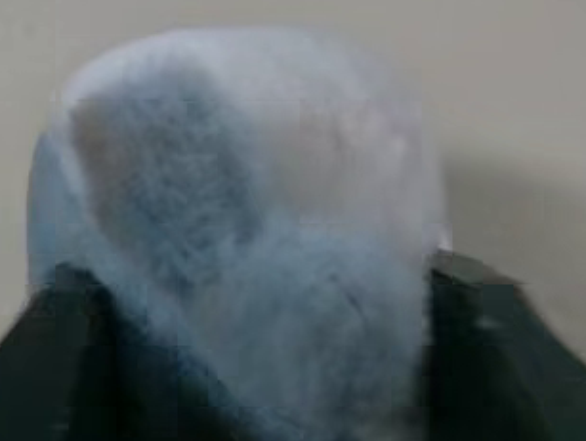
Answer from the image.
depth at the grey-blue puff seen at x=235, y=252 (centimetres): 7.3
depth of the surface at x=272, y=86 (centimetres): 7.8
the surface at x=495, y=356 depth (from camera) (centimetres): 7.1
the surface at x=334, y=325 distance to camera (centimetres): 7.1
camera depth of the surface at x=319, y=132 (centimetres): 7.8
